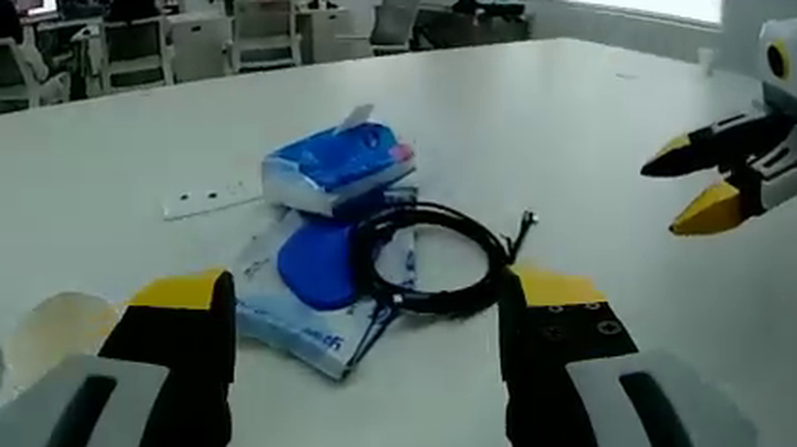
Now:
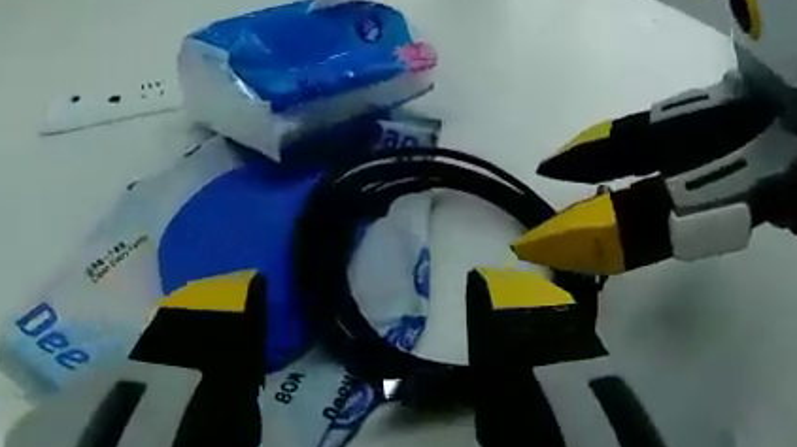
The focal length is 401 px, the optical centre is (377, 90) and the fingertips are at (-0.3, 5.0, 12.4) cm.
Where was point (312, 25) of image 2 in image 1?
[339, 143]
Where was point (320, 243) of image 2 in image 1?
[360, 251]
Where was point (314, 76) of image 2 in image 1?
[345, 171]
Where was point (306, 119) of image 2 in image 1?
[344, 194]
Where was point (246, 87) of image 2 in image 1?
[311, 181]
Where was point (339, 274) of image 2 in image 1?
[370, 264]
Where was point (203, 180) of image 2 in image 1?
[291, 231]
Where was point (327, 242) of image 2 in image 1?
[363, 251]
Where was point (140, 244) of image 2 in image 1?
[266, 262]
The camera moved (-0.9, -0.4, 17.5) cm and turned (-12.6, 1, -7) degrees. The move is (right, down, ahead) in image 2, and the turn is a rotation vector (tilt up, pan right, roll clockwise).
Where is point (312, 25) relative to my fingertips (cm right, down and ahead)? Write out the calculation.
In image 1: (339, 143)
Lens distortion: too large to triangulate
Depth ≈ 22.9 cm
Right of the camera = (x - centre x) · depth / focal length = (312 - 377) · 22.9 / 401 = -3.7 cm
Down from the camera = (y - centre y) · depth / focal length = (25 - 90) · 22.9 / 401 = -3.7 cm
From the fingertips = (right, down, depth) - fingertips = (-3.7, -3.7, 22.9) - (-0.3, 5.0, 12.4) = (-3.4, -8.7, 10.5) cm
Is that point where the fingertips would close? no
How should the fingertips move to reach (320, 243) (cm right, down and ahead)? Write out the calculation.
In image 1: (360, 251)
Lens distortion: too large to triangulate
Depth ≈ 15.0 cm
Right of the camera ≈ -2.2 cm
Down from the camera ≈ 6.1 cm
From the fingertips = (right, down, depth) - fingertips = (-2.2, 6.1, 15.0) - (-0.3, 5.0, 12.4) = (-1.9, 1.1, 2.6) cm
Is that point where the fingertips would close? no
